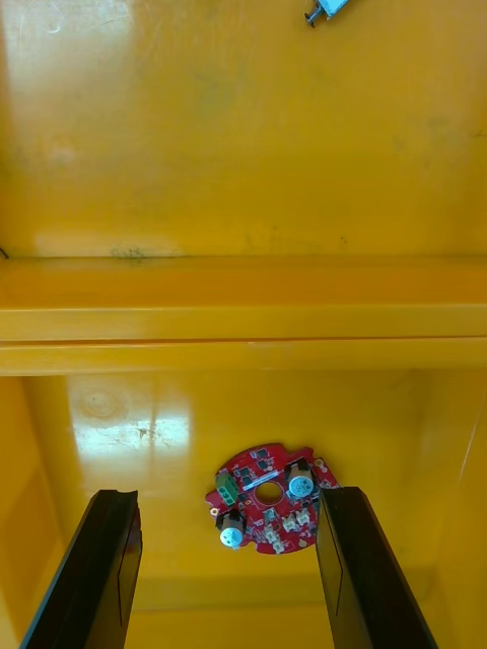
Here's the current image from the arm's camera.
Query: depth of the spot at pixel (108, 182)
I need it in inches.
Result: 8.1 inches
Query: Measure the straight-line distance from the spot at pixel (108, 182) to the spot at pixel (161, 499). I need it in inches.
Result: 8.8 inches
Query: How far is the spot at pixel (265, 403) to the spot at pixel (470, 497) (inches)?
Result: 6.7 inches
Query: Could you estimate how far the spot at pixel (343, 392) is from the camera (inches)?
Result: 10.2 inches
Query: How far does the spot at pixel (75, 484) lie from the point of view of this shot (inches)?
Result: 11.2 inches
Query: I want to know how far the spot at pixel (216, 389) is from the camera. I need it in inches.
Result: 10.1 inches
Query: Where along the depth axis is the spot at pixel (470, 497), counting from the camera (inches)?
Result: 11.2 inches
